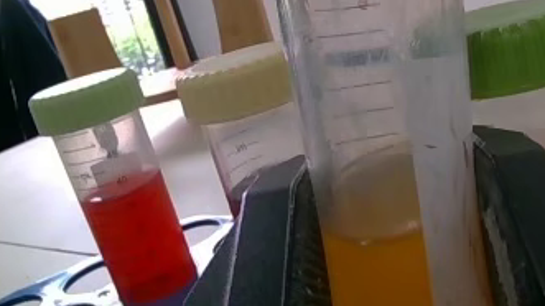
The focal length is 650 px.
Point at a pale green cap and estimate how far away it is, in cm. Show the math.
Pixel: (89, 101)
Edge pixels: (33, 119), (139, 84)
Size in the image = √((139 − 33)² + (119 − 84)²) = 112 px
Physical size ≈ 3.4 cm
Depth = focal length × physical size / size in the image = 650 × 3.4 / 112 = 19.7 cm
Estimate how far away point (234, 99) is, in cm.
15.5
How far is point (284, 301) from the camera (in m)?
0.067
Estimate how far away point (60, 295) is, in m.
0.243
